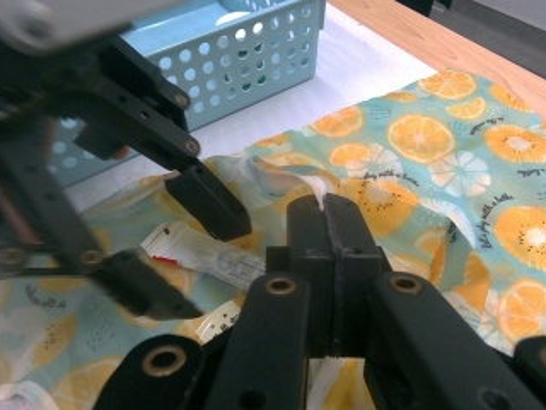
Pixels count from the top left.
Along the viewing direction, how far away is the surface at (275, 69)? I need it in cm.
31.3 centimeters.
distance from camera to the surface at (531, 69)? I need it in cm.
133.6 centimeters.
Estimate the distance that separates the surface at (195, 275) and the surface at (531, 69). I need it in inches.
62.8 inches.
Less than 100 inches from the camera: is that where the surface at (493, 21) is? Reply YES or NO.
YES.
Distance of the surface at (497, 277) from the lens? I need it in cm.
21.6 centimeters.
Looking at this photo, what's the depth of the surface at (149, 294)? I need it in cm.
14.5 centimeters.
